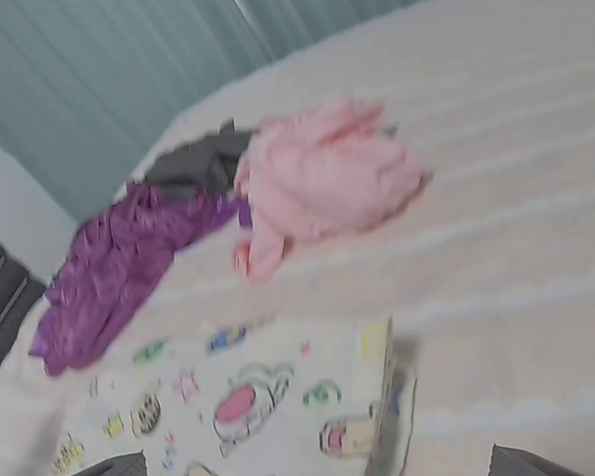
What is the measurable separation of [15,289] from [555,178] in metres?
2.407

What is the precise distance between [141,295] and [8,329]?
6.187 feet

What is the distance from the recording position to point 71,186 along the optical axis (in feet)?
6.701

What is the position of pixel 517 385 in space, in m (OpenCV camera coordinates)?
(0.122, 0.079, 0.172)

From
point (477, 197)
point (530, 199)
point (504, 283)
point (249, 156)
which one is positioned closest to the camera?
point (504, 283)

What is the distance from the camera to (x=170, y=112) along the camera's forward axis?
1687 millimetres

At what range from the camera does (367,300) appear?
27.7 cm

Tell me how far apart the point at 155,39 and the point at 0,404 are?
1.503 m

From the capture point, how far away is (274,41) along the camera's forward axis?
1426mm

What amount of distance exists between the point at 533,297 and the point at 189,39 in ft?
5.380

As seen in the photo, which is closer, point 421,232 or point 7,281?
point 421,232

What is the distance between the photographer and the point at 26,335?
0.624 m

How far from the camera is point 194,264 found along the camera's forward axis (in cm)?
45.6

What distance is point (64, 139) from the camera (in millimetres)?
1817

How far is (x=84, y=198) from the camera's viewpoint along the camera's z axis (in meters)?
2.095

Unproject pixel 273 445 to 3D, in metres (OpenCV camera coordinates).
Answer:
(-0.014, 0.112, 0.179)

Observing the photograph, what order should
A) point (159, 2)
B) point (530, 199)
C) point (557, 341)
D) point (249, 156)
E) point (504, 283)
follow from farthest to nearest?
point (159, 2)
point (249, 156)
point (530, 199)
point (504, 283)
point (557, 341)

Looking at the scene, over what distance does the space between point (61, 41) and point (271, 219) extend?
1.787 meters

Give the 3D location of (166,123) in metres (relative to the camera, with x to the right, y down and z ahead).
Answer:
(-0.644, -0.570, 1.732)

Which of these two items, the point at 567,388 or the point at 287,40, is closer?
the point at 567,388

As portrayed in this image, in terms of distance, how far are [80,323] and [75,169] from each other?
6.308 ft

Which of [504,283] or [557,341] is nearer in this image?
[557,341]

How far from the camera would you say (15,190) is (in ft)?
6.173
